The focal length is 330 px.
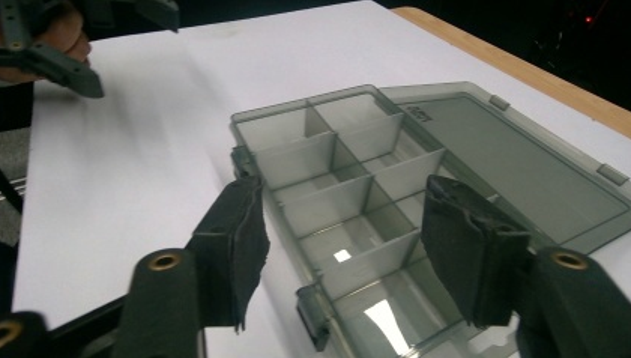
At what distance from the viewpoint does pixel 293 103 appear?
0.26 meters

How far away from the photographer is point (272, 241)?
0.22m

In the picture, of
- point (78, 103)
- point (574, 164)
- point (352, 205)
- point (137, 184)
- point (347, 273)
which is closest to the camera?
point (347, 273)

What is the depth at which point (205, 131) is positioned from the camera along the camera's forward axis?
0.991ft

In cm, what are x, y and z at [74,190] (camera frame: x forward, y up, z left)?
(24.7, -0.9, 18.5)

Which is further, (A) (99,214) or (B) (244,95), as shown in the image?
(B) (244,95)

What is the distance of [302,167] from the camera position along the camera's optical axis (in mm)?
249

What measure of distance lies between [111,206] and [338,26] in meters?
0.40

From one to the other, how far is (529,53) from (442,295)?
1.69m

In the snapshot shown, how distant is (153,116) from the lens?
315 millimetres

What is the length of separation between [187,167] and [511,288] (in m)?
0.25

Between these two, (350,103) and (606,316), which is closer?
(606,316)

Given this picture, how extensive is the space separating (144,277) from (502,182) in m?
0.28

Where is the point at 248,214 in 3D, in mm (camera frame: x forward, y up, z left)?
(77, -8, 16)

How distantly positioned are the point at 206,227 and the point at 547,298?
66 millimetres

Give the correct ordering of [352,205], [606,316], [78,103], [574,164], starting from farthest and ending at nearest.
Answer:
[78,103]
[574,164]
[352,205]
[606,316]

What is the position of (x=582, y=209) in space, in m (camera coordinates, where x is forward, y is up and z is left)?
(0.249, -0.024, -0.205)

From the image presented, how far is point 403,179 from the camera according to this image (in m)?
0.23

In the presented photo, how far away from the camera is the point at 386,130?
26.5 centimetres

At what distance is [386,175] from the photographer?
8.61 inches

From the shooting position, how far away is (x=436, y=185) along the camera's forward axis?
0.09 m

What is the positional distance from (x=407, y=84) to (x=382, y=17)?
0.21m
